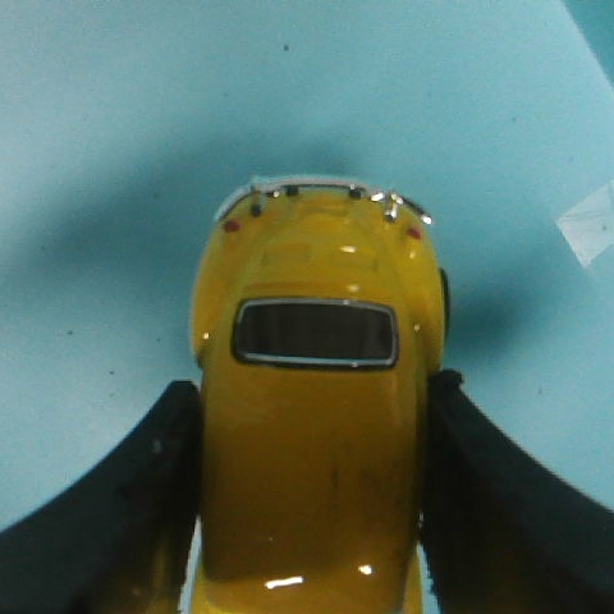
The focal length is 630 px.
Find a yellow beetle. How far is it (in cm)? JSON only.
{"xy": [322, 303], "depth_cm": 10.1}
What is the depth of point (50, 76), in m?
0.152
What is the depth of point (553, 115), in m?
0.157
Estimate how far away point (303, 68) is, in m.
0.154
